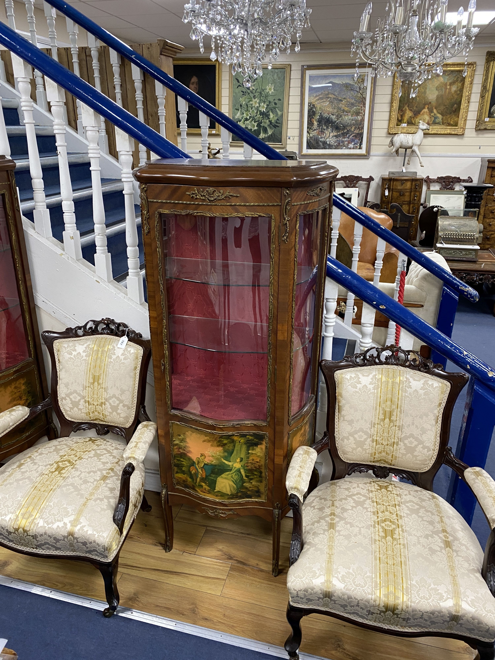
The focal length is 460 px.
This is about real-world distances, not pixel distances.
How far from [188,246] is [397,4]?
3.56 meters

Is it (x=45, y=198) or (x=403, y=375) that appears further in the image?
(x=45, y=198)

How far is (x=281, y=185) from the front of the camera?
4.81ft

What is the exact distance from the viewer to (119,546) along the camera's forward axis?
5.73 ft

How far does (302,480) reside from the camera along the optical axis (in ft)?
5.59

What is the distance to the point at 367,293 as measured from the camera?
1.90 metres

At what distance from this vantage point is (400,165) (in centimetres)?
720

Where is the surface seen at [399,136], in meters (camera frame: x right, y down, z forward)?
(2.21, -2.82, 6.78)

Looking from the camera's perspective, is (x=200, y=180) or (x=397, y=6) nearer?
(x=200, y=180)

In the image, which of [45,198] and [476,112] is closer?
[45,198]

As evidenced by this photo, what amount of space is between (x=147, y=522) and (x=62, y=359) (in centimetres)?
91

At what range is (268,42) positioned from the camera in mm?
5852

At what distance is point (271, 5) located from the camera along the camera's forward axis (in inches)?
145

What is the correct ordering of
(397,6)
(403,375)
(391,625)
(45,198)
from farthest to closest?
(397,6) > (45,198) > (403,375) > (391,625)

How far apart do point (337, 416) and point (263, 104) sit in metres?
6.63

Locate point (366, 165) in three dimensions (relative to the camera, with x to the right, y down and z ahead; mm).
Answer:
(1864, -2577, 7297)

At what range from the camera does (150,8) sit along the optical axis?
17.1 ft

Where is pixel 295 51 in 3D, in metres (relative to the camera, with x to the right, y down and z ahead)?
(0.67, -3.92, 6.53)

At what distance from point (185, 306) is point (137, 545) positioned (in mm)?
1177

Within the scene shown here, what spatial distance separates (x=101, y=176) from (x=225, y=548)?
2.81 m

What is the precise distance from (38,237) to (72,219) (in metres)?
0.20

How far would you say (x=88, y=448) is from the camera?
2.08 metres

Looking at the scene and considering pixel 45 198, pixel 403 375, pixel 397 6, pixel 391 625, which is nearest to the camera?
pixel 391 625
